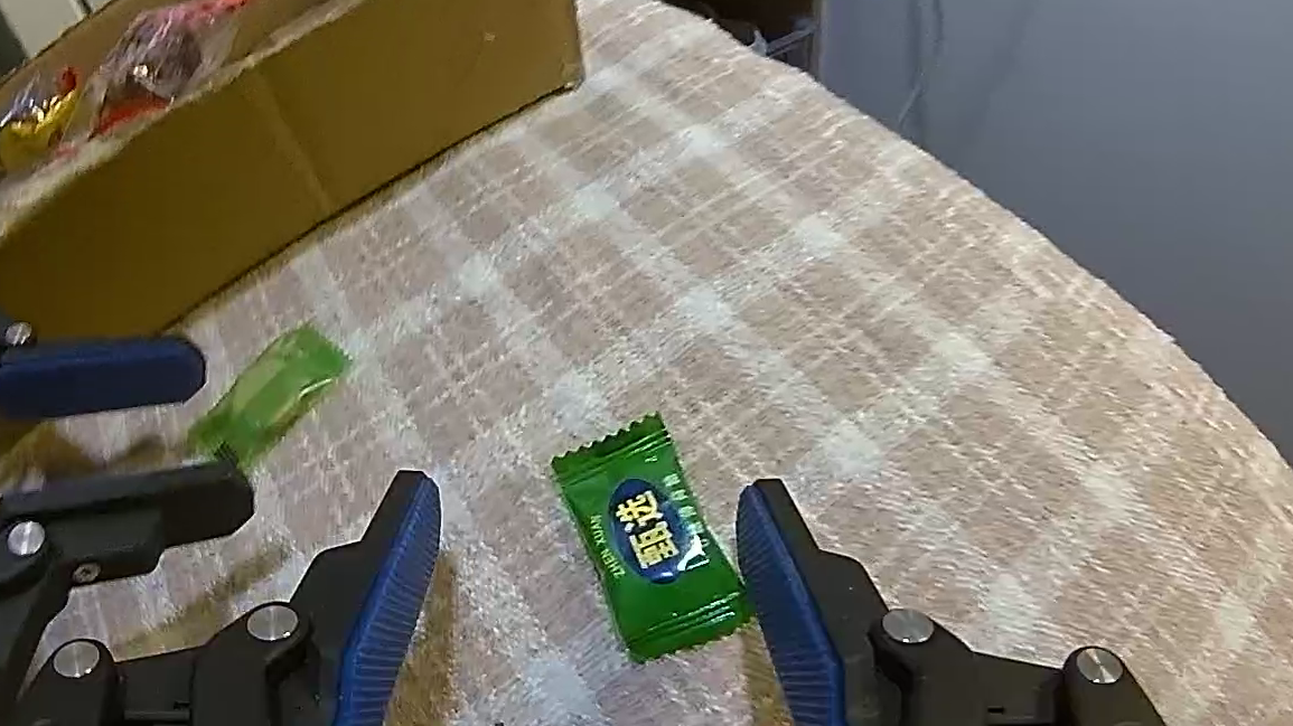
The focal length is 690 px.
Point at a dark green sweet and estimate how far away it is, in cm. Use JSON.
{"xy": [652, 549], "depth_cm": 12.6}
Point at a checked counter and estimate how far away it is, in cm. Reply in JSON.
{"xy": [967, 326], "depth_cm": 15.0}
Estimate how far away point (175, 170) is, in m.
0.157
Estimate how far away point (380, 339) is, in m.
0.176
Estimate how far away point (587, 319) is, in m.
0.169
